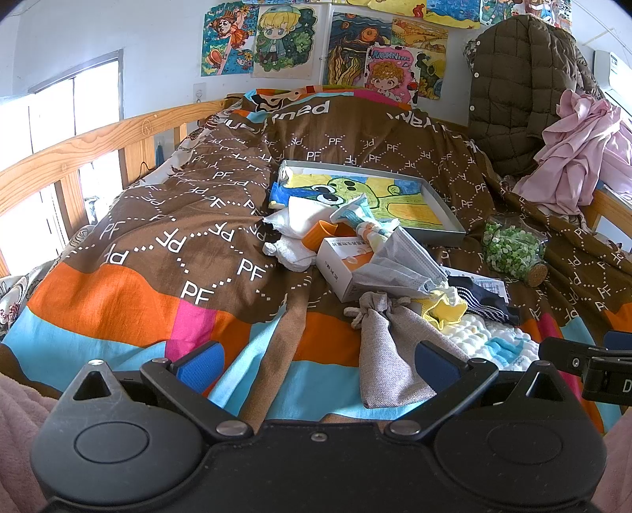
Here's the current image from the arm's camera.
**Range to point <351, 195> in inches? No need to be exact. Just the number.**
24

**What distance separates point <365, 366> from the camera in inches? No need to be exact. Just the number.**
9

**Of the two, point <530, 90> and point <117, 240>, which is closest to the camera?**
point <117, 240>

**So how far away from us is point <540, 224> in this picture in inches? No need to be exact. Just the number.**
21

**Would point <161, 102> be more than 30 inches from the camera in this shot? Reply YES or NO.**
YES.

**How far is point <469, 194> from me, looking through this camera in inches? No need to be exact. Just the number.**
26

